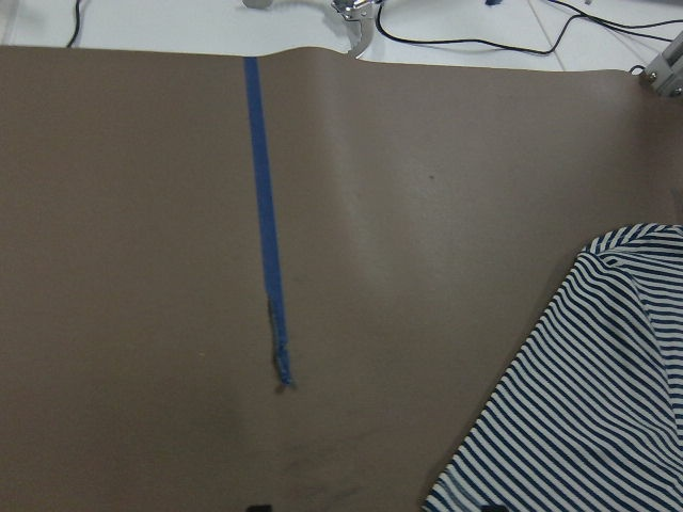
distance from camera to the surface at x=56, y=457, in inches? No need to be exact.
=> 9 in, roughly.
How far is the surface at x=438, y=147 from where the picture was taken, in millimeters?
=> The surface at x=438, y=147 sits about 372 mm away.
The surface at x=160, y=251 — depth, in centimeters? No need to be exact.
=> I'd say 29 cm.
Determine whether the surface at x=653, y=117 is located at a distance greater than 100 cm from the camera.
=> no
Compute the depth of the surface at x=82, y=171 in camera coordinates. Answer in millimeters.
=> The surface at x=82, y=171 sits about 302 mm away.
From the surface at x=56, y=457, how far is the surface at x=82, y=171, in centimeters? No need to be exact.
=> It's about 16 cm.
